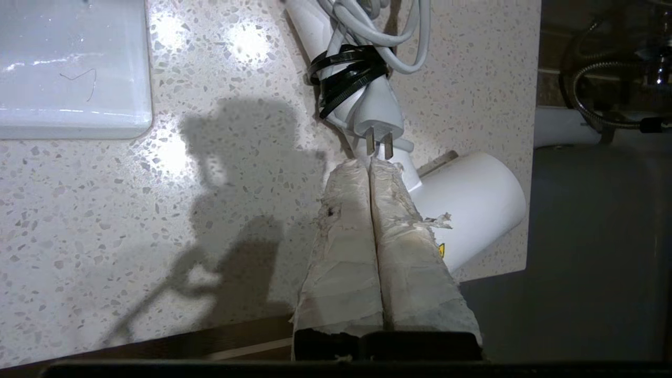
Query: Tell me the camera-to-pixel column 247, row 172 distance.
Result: The camera is separated from pixel column 247, row 172 by 22.9 cm.
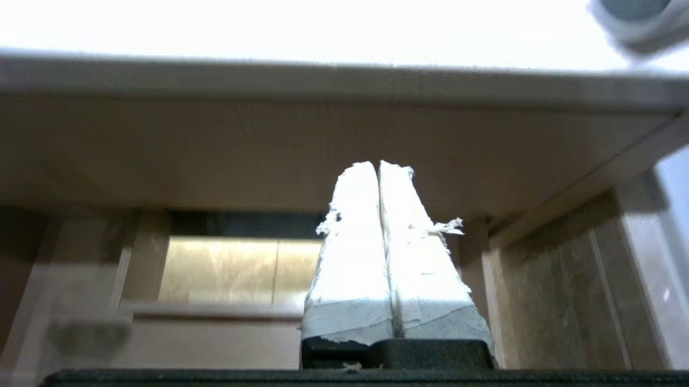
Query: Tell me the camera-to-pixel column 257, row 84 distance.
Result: The camera is separated from pixel column 257, row 84 by 24.9 cm.
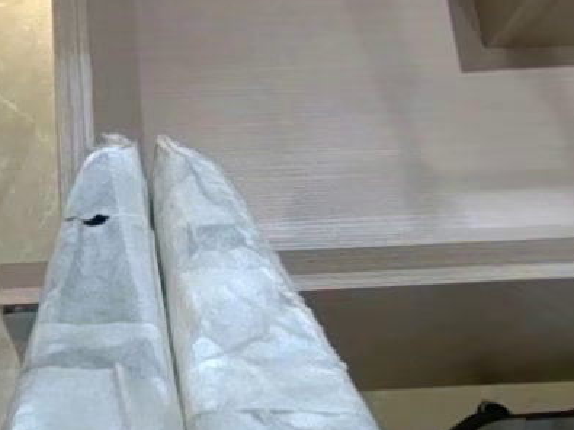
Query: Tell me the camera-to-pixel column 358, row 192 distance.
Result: The camera is separated from pixel column 358, row 192 by 57.4 cm.
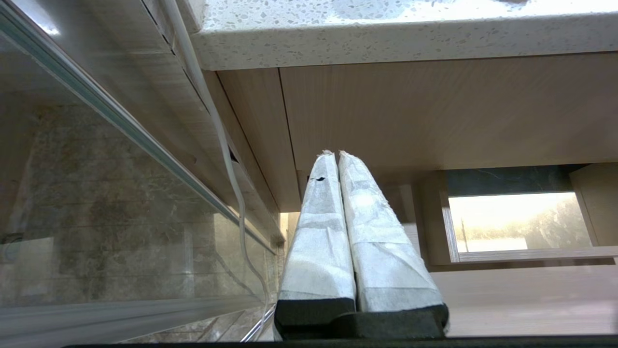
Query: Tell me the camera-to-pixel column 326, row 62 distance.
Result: The camera is separated from pixel column 326, row 62 by 23.7 cm.
